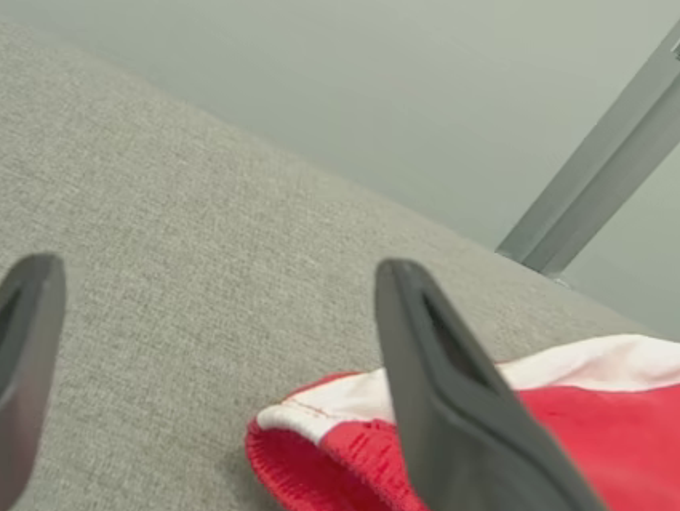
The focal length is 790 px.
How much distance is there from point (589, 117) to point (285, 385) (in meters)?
0.54

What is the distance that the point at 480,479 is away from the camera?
0.258 feet

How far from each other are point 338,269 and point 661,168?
51.0 centimetres

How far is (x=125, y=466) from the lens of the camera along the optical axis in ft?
0.68

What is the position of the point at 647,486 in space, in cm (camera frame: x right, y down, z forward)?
(11.2, 8.6, 31.6)

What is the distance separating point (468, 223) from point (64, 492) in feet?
2.05

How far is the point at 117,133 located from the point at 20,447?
28.1cm

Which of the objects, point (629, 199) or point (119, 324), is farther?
point (629, 199)

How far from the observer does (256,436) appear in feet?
0.71

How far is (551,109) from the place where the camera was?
0.72 meters

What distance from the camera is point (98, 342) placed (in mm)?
235

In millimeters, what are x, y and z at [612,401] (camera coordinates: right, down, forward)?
(111, 61, 354)

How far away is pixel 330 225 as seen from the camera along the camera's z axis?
37.4cm

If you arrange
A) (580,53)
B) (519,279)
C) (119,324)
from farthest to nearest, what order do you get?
(580,53) > (519,279) > (119,324)

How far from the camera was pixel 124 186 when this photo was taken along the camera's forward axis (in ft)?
1.01

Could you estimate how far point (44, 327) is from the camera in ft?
0.30

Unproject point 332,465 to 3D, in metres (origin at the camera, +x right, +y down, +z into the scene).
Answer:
(-0.003, 0.057, 0.218)

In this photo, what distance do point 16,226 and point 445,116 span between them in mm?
526

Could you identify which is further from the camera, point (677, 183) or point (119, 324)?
point (677, 183)

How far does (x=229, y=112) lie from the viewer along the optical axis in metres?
0.72

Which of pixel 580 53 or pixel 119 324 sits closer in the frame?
pixel 119 324

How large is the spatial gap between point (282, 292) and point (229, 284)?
0.02 metres

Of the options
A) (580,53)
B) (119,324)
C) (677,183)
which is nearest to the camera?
(119,324)
